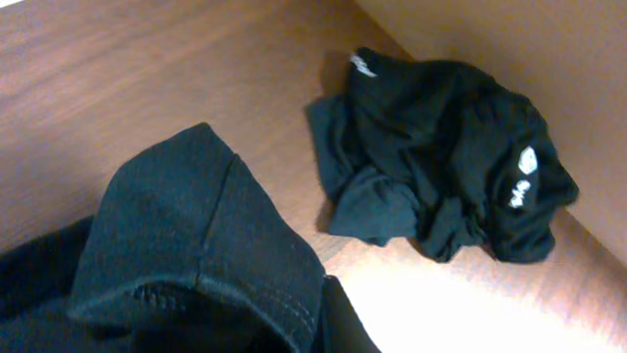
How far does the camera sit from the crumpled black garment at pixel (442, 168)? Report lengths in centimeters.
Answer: Depth: 32.2 cm.
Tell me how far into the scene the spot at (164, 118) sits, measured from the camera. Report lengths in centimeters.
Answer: Roughly 32.8 cm.
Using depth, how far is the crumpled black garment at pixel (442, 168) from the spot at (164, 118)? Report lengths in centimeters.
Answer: ~29.0 cm
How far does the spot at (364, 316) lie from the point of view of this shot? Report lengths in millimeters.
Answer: Somewhere near 307 mm.
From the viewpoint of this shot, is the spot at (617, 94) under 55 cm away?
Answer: yes
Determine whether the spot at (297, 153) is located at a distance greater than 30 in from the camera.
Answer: no
